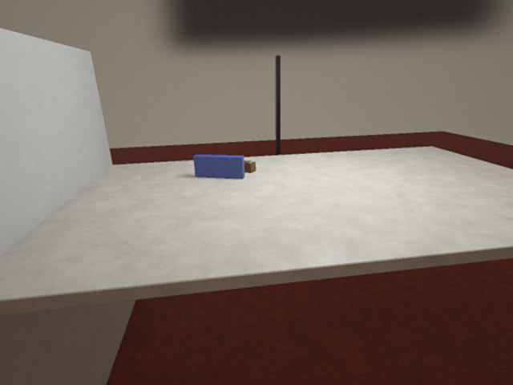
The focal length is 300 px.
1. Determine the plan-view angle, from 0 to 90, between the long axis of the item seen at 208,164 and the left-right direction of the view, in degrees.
13°
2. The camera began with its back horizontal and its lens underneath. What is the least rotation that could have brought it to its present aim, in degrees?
70°
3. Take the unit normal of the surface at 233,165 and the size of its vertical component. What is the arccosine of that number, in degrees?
90°
